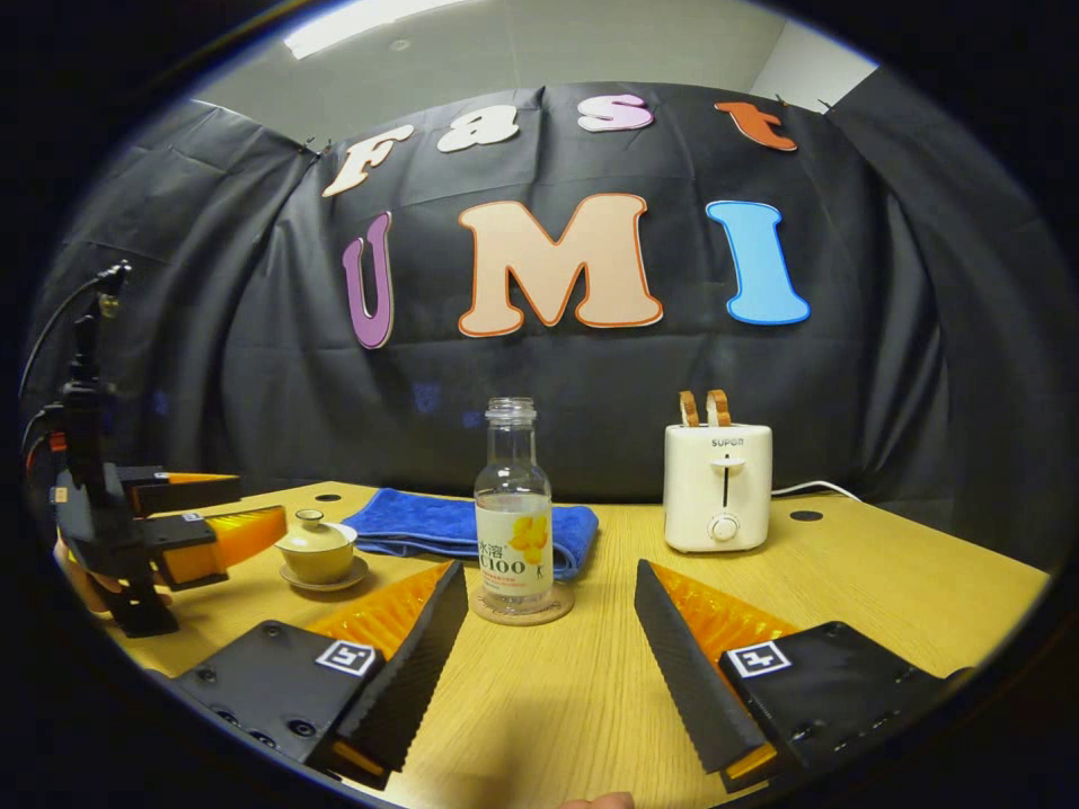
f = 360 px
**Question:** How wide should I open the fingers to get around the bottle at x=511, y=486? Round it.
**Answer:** 2 in

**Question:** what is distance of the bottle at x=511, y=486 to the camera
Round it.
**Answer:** 10 in

